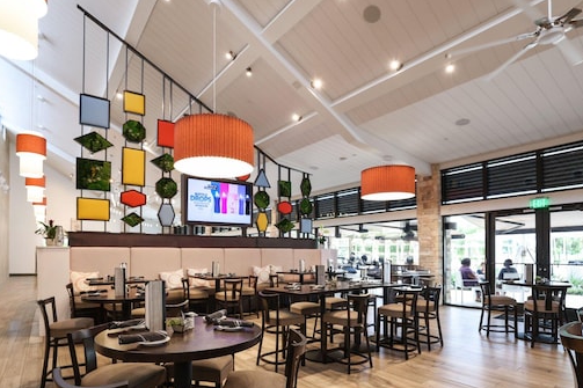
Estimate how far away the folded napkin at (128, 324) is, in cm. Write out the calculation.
Opposite edges: (108, 326), (144, 320)
Actual size ≈ 25.0 cm
Size in pixels = √((144 − 108)² + (326 − 320)²) = 36 px
Focal length ≈ 350 px
Distance = focal length × actual size / size in pixels = 350 × 25.0 / 36 = 243.1 cm
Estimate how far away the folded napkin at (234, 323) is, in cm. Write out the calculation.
Opposite edges: (215, 323), (254, 324)
Actual size ≈ 26.9 cm
Size in pixels = √((254 − 215)² + (324 − 323)²) = 39 px
Distance = focal length × actual size / size in pixels = 350 × 26.9 / 39 = 241.4 cm
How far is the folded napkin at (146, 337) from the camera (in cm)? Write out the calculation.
Opposite edges: (118, 338), (169, 336)
Actual size ≈ 28.9 cm
Size in pixels = √((169 − 118)² + (338 − 336)²) = 51 px
Distance = focal length × actual size / size in pixels = 350 × 28.9 / 51 = 198.3 cm
